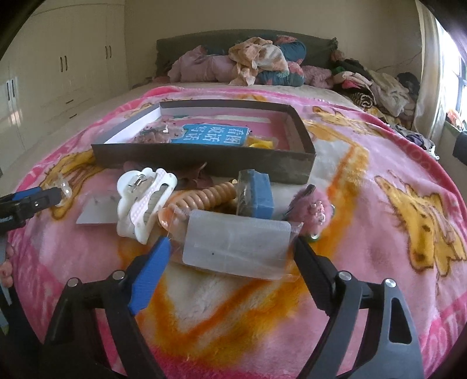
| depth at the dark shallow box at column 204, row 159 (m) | 0.182 |
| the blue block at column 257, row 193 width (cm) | 2.6 |
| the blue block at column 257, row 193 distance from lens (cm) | 12.5 |
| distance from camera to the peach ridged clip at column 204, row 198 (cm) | 14.4 |
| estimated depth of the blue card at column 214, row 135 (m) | 0.274 |
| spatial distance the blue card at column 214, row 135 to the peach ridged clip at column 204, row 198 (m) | 0.161 |
